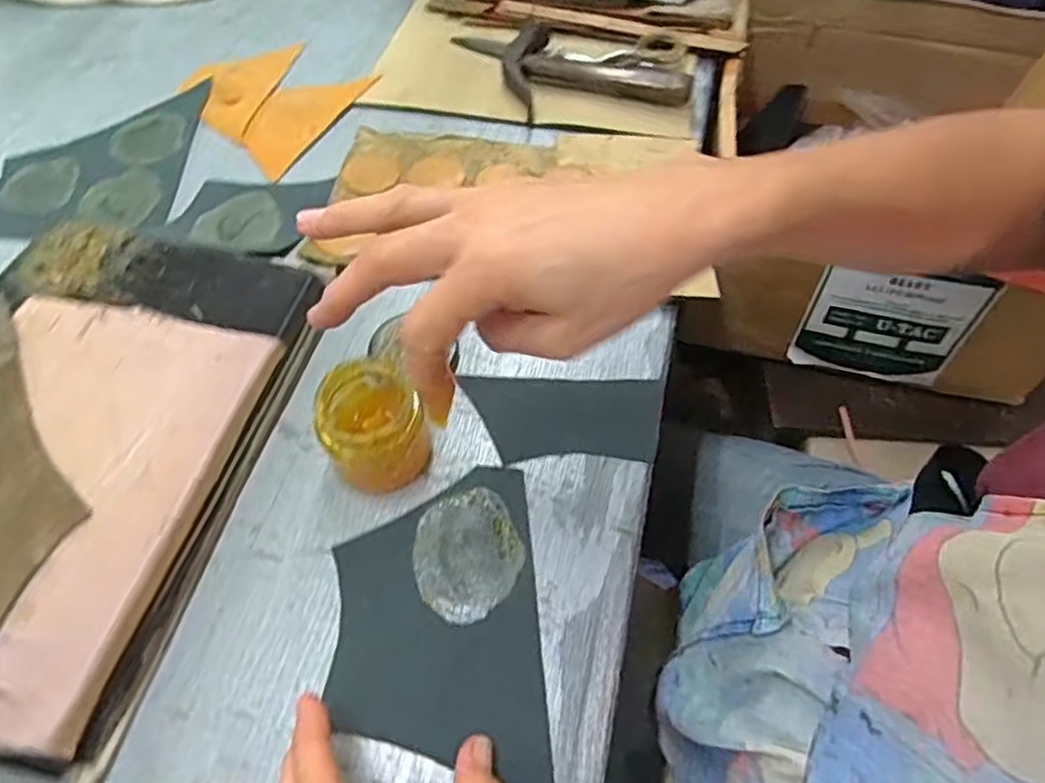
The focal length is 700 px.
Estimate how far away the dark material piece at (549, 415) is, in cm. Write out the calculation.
Edge pixels: (464, 396), (664, 398)
Actual size: about 12.7 cm
Size in pixels = sqrt((664 - 464)^2 + (398 - 396)^2) = 200 px
Distance = focal length * actual size / size in pixels = 700 * 12.7 / 200 = 44.5 cm
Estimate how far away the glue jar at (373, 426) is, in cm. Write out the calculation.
Edge pixels: (372, 357), (372, 494)
Actual size: about 7.9 cm
Size in pixels = 494 - 357 = 137 px
Distance = focal length * actual size / size in pixels = 700 * 7.9 / 137 = 40.4 cm
